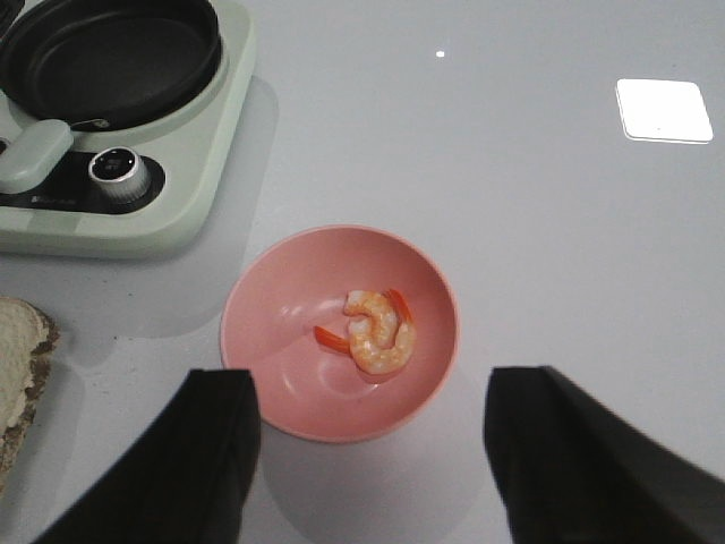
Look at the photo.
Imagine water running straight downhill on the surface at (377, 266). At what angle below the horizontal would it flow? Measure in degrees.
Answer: 62 deg
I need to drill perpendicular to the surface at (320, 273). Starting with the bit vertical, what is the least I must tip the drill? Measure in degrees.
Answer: 61 deg
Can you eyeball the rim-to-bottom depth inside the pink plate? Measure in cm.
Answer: 5.0 centimeters
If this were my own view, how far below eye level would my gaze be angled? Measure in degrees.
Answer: 58 deg
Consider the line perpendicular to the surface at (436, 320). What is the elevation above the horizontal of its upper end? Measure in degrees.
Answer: 22 deg
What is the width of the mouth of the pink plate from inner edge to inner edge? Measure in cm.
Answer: 12.5 centimeters
